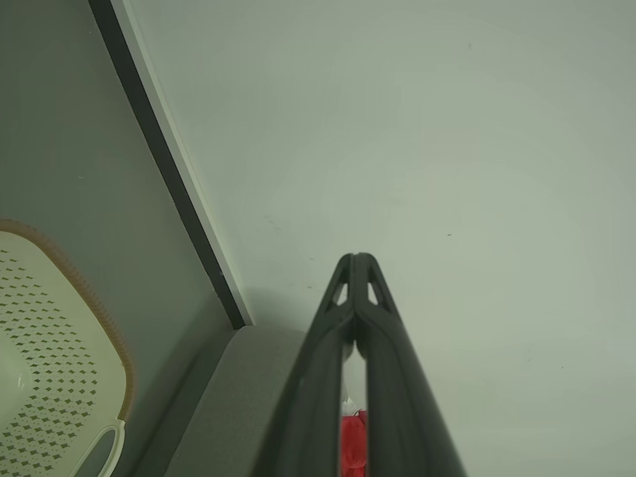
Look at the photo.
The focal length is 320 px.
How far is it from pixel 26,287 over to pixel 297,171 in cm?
43.3 cm
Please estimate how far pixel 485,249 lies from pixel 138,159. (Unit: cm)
75.1 cm
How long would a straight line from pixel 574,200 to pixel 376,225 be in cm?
40.3 cm
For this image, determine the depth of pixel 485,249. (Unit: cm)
67.4 cm
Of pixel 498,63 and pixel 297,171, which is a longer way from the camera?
pixel 297,171
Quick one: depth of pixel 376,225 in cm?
68.2 cm
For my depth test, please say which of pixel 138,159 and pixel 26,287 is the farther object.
pixel 138,159
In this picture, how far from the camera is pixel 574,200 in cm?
58.5 cm
